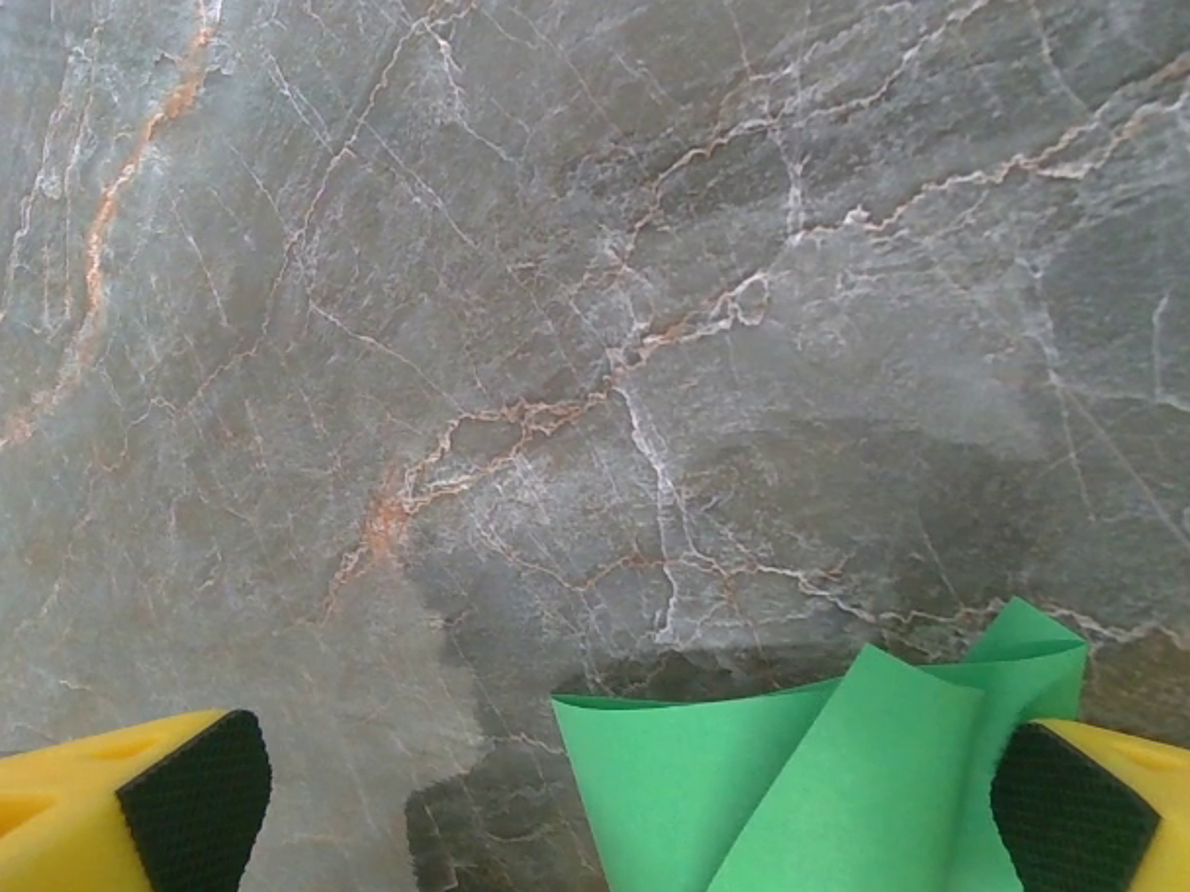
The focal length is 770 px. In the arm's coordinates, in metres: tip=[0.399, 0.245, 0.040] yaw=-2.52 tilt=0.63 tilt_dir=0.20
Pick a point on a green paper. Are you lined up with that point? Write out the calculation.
Green paper: pixel (815, 810)
Going straight down, the gripper lands at: (725, 673)
Error right in the image ~ 0.018 m
Error up in the image ~ -0.011 m
Image right, in the arm's axes = (cos(yaw), sin(yaw)) = (cos(-2.52), sin(-2.52)) = (-0.813, -0.582)
Image up, in the arm's axes = (-sin(yaw), cos(yaw)) = (0.582, -0.813)
Move = error right * image right + error up * image up = 0.018 * (-0.813, -0.582) + (-0.011) * (0.582, -0.813) = (-0.021, -0.002) m
New position = tip + move = (0.399, 0.245) + (-0.021, -0.002) = (0.378, 0.243) m
Distance to move = sqrt((-0.021)**2 + (-0.002)**2) = 0.021 m
Lined up (within 0.02 m)? 0.021 >= 0.02, so no
